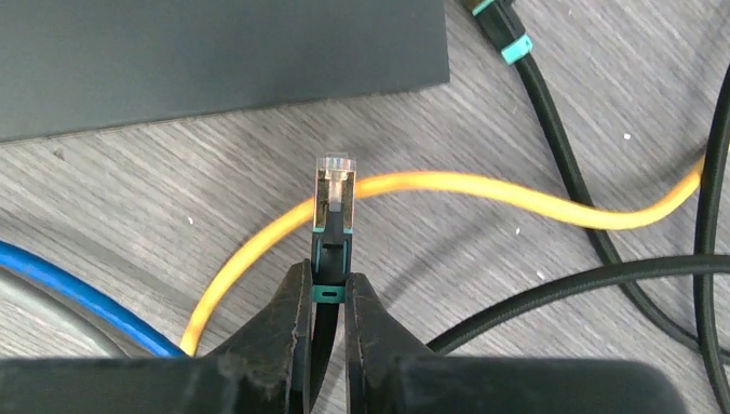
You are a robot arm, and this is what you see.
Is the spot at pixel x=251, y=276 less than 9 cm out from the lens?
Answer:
No.
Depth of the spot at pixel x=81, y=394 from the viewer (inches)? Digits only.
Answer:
1.2
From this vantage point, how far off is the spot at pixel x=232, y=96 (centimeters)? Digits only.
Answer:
14.2
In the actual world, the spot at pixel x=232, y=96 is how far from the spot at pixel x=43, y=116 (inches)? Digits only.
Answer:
2.2
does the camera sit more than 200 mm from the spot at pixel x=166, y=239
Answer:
No.
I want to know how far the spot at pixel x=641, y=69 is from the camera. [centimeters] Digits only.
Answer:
19.0
